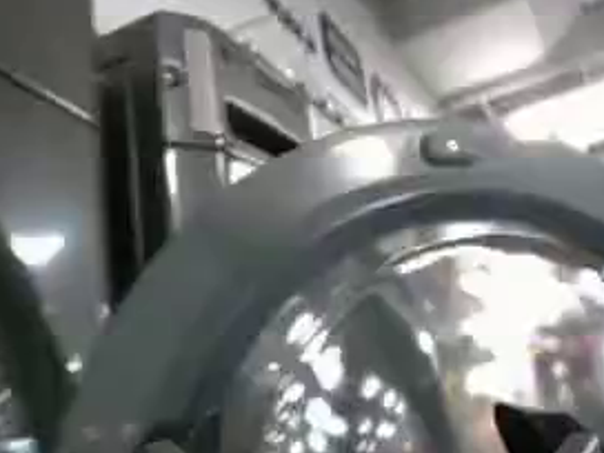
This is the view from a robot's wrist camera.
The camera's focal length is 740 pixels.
Of the two, point (x=47, y=158) and point (x=278, y=43), which is closest to the camera? Use a full sentence.
In this photo, of point (x=47, y=158) and point (x=278, y=43), the one closer to the camera is point (x=47, y=158).

in the picture how much farther away point (x=425, y=63) is than point (x=81, y=101)
Use a full sentence.
The distance from the camera to point (x=425, y=63) exceeds that to point (x=81, y=101) by 5.23 m.

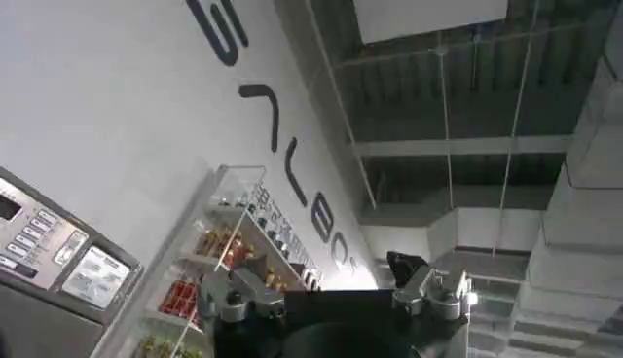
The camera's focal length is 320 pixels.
Of the two, point (x=348, y=84) and point (x=188, y=304), which is closest to the camera? Use a full sentence.
In this photo, of point (x=348, y=84) and point (x=188, y=304), the one closer to the camera is point (x=188, y=304).

in the picture how much farther away point (x=419, y=118) is than point (x=217, y=78)
Use a full sentence.
The distance from the camera to point (x=419, y=118) exceeds that to point (x=217, y=78) by 2.04 m.

